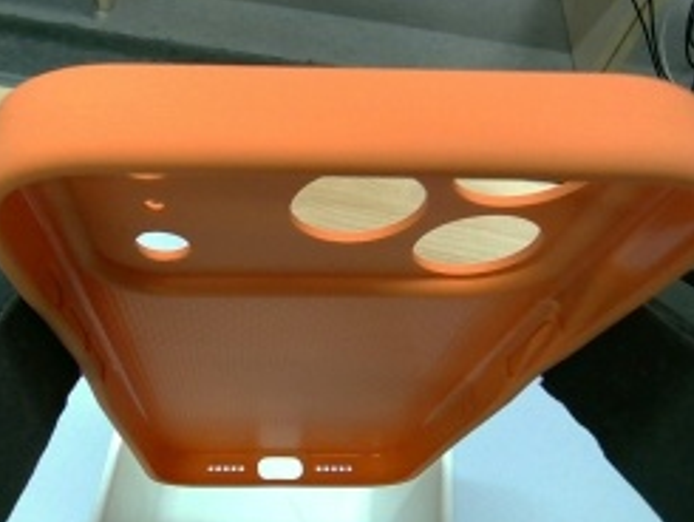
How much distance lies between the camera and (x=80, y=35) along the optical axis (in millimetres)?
1352

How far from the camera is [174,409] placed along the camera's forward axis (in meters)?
0.13

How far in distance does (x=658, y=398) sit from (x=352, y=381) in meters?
0.05

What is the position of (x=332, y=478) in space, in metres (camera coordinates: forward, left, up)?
(0.178, 0.005, -0.061)

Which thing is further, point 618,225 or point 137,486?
point 137,486

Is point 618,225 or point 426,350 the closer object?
point 618,225

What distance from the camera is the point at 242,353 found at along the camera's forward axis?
9.6 centimetres

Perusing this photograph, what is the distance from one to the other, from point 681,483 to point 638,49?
5.530ft

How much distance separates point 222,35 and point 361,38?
0.33 metres

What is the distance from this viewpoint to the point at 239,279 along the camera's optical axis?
0.08m

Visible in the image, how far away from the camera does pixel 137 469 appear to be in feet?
0.64

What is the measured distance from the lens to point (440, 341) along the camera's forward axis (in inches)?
3.77

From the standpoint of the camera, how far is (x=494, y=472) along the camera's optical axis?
279mm

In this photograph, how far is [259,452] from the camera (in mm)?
174

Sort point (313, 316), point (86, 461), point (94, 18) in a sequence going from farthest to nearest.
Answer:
point (94, 18)
point (86, 461)
point (313, 316)

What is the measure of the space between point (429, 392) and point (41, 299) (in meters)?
0.08

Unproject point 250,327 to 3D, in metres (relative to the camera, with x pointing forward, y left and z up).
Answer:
(0.088, 0.014, -0.010)

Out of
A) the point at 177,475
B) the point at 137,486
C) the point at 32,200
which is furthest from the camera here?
the point at 137,486

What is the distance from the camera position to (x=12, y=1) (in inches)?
53.74

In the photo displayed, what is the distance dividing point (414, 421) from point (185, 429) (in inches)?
2.24

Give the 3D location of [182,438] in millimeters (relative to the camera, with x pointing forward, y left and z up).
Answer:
(162, 44, -47)

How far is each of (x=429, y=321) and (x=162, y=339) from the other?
0.04 m

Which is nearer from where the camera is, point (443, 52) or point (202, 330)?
point (202, 330)
